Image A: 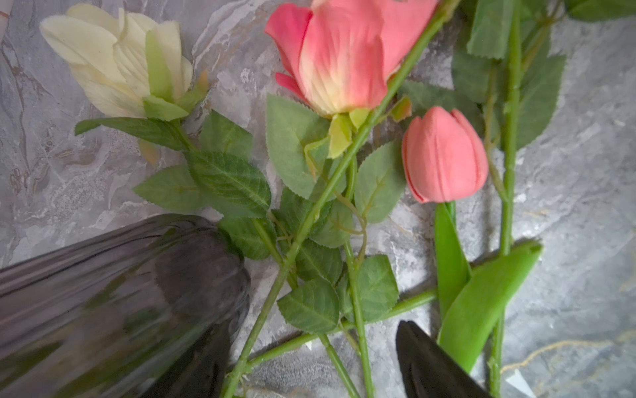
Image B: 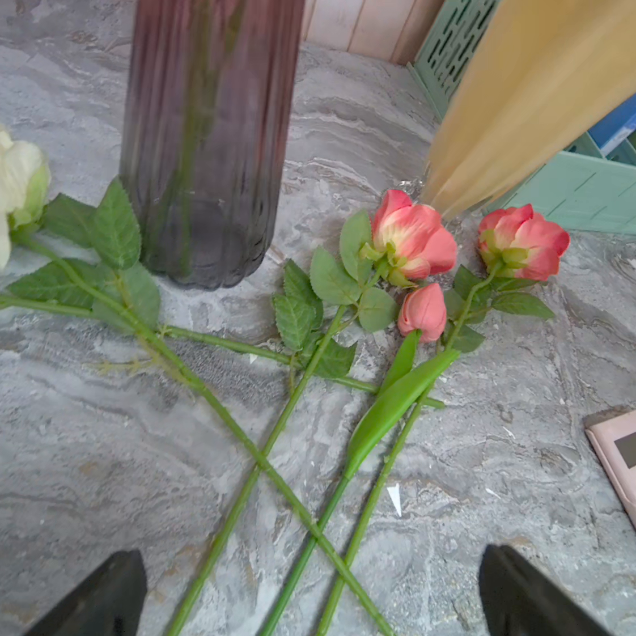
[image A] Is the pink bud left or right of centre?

right

